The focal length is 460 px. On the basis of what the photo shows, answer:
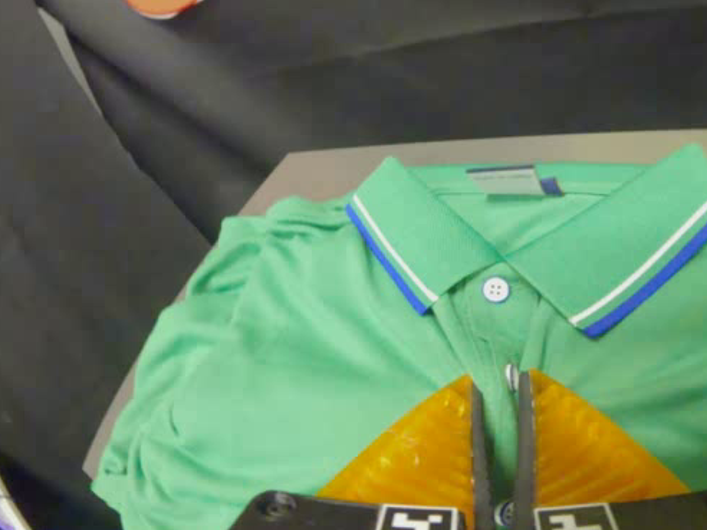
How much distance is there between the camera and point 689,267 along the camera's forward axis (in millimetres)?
131

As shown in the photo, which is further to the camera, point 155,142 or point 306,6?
point 155,142

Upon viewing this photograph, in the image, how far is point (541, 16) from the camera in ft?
1.428

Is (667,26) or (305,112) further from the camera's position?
(305,112)

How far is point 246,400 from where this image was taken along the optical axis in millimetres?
189

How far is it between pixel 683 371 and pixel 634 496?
0.205 ft

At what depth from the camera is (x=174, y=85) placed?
85.3 cm

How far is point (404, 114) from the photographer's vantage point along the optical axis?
66.8cm

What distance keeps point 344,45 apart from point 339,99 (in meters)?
0.114

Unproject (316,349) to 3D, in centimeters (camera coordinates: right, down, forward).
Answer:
(-1.7, 4.0, 19.1)

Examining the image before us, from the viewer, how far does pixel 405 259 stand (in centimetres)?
18.6

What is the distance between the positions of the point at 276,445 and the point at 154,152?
1117 millimetres

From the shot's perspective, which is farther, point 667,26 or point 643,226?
point 667,26

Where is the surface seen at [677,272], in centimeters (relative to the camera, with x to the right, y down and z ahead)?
(11.0, 0.6, 13.2)

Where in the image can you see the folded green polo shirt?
(523, 351)

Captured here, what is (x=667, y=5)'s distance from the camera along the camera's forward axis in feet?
1.118

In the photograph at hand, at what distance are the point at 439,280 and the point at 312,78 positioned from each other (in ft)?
2.057

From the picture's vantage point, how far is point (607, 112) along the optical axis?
0.496 metres
